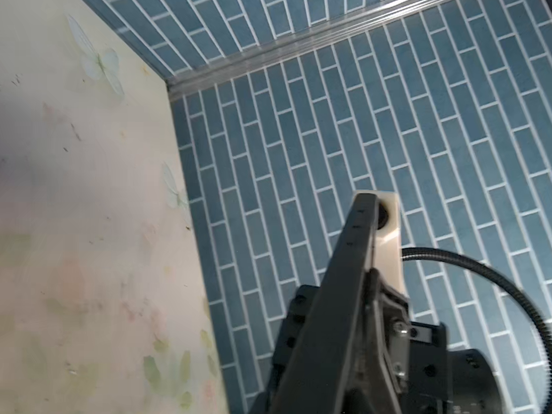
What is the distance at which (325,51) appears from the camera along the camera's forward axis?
0.761 m

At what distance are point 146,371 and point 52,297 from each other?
16.1 cm

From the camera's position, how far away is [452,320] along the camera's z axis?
0.611m

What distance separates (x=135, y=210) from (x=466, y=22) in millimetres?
740

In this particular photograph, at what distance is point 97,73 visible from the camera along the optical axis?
530 millimetres

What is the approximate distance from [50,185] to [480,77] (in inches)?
29.77

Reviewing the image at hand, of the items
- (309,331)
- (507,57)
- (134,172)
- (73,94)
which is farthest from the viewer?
(507,57)

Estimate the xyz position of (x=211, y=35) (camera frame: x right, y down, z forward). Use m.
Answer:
(-0.130, -0.328, 0.716)

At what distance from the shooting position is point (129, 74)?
615 mm

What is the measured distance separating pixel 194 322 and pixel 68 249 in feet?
0.901

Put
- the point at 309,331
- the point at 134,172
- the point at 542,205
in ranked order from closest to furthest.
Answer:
the point at 309,331 → the point at 134,172 → the point at 542,205

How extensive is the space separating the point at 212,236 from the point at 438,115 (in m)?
0.539

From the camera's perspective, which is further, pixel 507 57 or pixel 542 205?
pixel 507 57

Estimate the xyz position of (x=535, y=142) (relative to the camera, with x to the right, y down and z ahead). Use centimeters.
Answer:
(51.2, -11.8, 61.9)

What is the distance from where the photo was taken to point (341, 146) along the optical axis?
0.718m

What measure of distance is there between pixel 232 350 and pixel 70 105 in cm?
50.7

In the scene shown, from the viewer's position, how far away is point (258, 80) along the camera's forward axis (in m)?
0.791

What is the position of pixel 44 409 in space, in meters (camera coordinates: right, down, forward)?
(-0.199, 0.164, 0.313)

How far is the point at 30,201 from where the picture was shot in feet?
1.175

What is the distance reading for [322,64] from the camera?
75.8 centimetres

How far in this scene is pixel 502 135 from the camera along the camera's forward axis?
63.7cm

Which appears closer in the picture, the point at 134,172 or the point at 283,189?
the point at 134,172

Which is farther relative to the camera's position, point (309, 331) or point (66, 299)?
point (66, 299)
